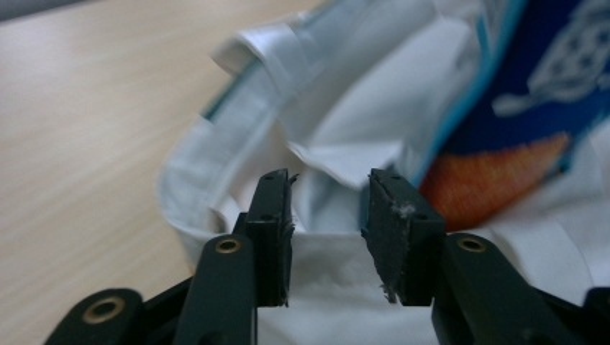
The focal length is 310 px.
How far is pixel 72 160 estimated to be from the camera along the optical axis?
0.766ft

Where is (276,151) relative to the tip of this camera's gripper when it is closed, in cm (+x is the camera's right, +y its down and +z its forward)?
(-3.1, -2.4, 12.7)

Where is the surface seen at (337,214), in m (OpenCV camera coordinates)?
(0.023, 0.030, 0.223)

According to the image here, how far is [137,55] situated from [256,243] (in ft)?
1.042

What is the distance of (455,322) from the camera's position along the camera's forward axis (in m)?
0.067

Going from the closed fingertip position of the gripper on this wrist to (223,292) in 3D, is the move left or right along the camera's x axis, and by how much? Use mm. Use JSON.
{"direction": "left", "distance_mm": 25}

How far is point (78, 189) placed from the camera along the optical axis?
0.220 meters

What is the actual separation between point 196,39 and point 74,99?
5.42 inches

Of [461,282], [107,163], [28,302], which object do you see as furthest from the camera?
[107,163]

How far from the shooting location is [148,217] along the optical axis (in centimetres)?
21.4

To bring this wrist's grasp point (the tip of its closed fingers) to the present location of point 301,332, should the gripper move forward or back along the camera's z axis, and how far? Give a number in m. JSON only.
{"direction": "forward", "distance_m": 0.063}

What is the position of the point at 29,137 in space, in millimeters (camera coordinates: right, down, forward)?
(-215, -28, 241)

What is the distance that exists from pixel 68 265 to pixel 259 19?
324 mm

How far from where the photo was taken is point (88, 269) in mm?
189

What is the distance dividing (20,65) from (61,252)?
20.7cm

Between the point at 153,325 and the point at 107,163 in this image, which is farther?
the point at 107,163

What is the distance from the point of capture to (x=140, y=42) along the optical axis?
1.079ft

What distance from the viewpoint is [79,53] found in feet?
1.005

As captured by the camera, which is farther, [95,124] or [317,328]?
[95,124]

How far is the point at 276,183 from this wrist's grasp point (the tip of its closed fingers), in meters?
0.026

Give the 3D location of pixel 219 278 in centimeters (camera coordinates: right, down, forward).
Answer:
(-1.7, 2.1, 6.1)

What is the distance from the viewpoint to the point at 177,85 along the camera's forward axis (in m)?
0.296

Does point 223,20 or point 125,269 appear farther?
point 223,20

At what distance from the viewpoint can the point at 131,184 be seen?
22.7cm

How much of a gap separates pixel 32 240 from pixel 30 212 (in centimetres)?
2.2

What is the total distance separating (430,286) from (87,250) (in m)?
0.208

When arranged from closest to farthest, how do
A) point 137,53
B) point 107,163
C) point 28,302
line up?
point 28,302, point 107,163, point 137,53
